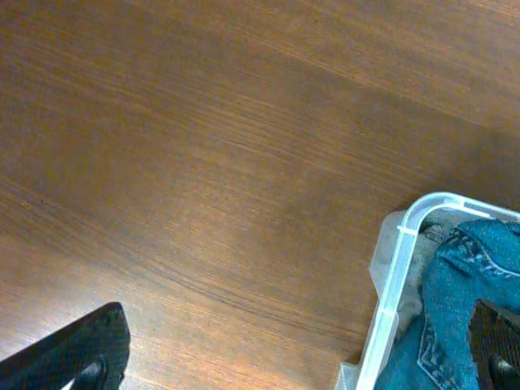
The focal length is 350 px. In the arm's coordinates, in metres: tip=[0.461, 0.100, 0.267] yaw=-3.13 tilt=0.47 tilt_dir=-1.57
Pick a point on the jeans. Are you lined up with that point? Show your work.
Jeans: at (498, 263)
Going straight down, the gripper lands at: (298, 229)
Error right in the image ≈ 0.138 m
Error up in the image ≈ -0.010 m
Image right, in the arm's axes = (cos(yaw), sin(yaw)) = (cos(-3.13), sin(-3.13)) = (-1.000, -0.012)
Image up, in the arm's axes = (-sin(yaw), cos(yaw)) = (0.012, -1.000)
Move = error right × image right + error up × image up = 0.138 × (-1.000, -0.012) + (-0.010) × (0.012, -1.000) = (-0.138, 0.008) m
Goal = tip + move = (0.461, 0.100) + (-0.138, 0.008) = (0.323, 0.108) m
Distance to move = √((-0.138)² + 0.008²) = 0.138 m
Lined up (within 0.02 m)? 0.138 ≥ 0.02, so no
